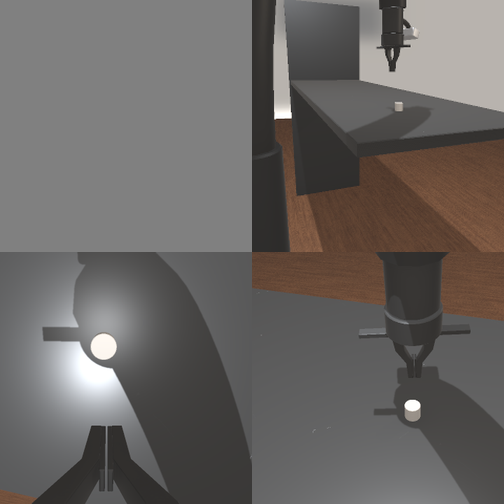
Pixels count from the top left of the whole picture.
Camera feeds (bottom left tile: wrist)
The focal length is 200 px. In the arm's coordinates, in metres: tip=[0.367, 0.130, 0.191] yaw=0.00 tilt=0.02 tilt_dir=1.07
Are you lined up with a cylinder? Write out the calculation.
Cylinder: at (103, 346)
Spot straight below the gripper: (105, 375)
Offset right in the image: about -0.002 m
Offset up in the image: about 0.035 m
Image right, in the arm's axes = (cos(yaw), sin(yaw)) = (cos(0.00), sin(0.00)) = (1.000, 0.000)
Image up, in the arm's axes = (-sin(yaw), cos(yaw)) = (0.000, 1.000)
Move = offset right * image right + offset up * image up = -0.002 * (1.000, 0.000) + 0.035 * (0.000, 1.000) = (-0.002, 0.035) m
New position = tip + move = (0.367, 0.130) + (-0.002, 0.035) = (0.365, 0.165) m
Length of the move = sqrt((-0.002)^2 + 0.035^2) = 0.035 m
Lined up (within 0.02 m)? 0.035 >= 0.02, so no
